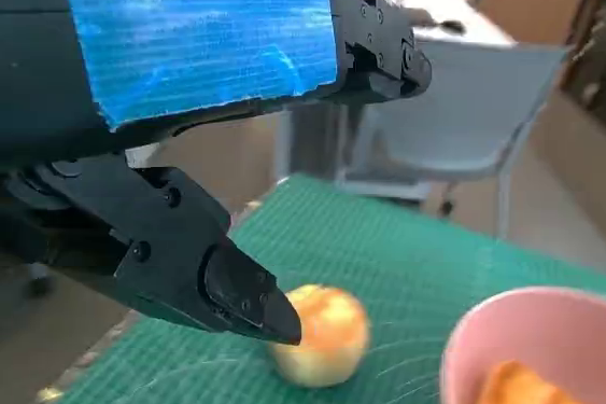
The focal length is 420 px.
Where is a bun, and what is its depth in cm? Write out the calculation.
Pixel: (320, 336)
Endpoints: (305, 386), (338, 288)
Span in the image = √((338 − 305)² + (386 − 288)²) = 103 px
True span ≈ 7.4 cm
Distance from the camera = focal length × true span / span in the image = 420 × 7.4 / 103 = 30.2 cm
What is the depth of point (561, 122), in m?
2.579
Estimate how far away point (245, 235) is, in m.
0.445
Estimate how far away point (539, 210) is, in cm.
173.5
